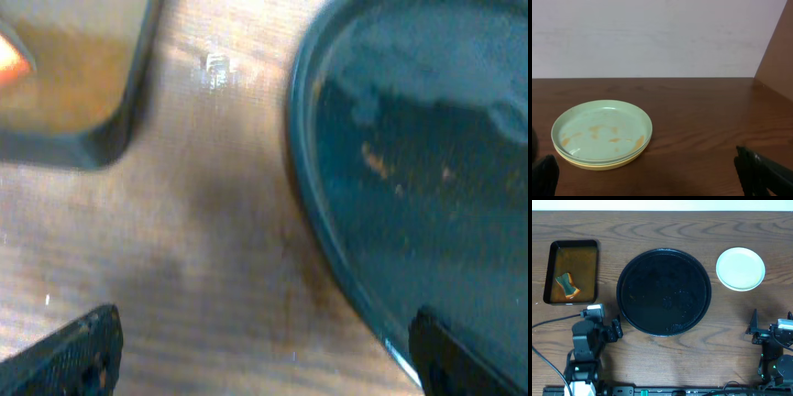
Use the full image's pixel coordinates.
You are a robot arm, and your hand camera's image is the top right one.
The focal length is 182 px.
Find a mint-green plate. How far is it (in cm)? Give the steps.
Location: (601, 129)
Edge pixels: (551, 135), (651, 135)
Size in the image = 651 - 551 = 100 px
Real size: about 17.8 cm
Depth = focal length * real size / size in the image = 182 * 17.8 / 100 = 32.4 cm
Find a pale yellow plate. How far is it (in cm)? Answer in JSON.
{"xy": [597, 167], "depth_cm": 27.9}
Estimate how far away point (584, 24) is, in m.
0.516
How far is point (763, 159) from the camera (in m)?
0.077
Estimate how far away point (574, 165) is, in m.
0.290
